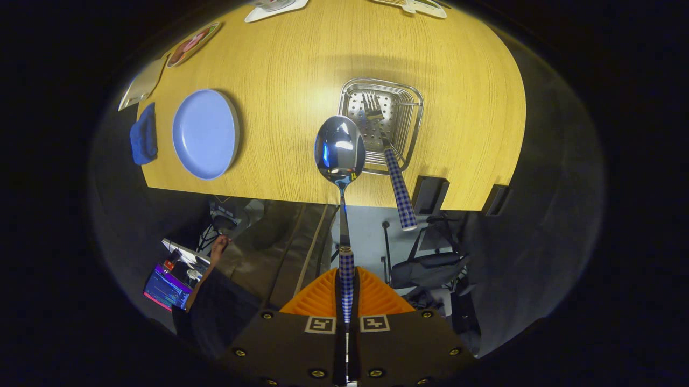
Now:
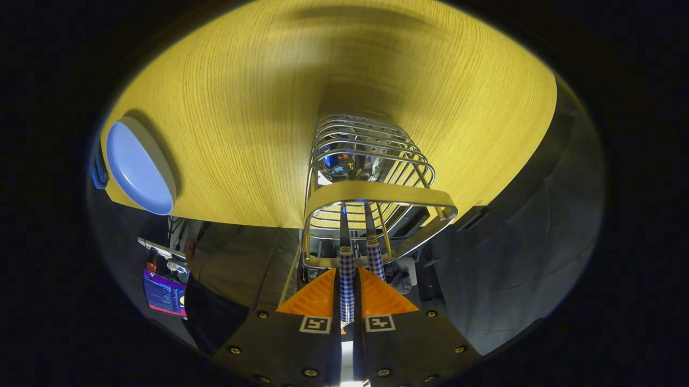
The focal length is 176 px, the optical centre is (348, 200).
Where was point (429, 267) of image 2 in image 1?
[466, 298]
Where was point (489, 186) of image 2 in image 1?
[498, 158]
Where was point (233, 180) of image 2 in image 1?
[287, 146]
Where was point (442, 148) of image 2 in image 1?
[437, 116]
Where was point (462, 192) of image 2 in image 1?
[474, 164]
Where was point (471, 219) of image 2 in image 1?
[494, 200]
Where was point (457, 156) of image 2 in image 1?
[452, 123]
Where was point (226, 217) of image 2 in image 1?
[269, 191]
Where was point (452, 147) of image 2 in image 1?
[445, 115]
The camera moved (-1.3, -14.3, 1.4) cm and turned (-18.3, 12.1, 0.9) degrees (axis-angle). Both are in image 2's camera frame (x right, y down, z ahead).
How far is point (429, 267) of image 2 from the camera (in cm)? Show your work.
Same point in image 1: (466, 298)
Lens distortion: too large to triangulate
Depth by eye ≈ 108.7 cm
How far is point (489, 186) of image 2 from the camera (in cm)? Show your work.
Same point in image 1: (498, 158)
Lens distortion: too large to triangulate
Depth by eye ≈ 23.0 cm
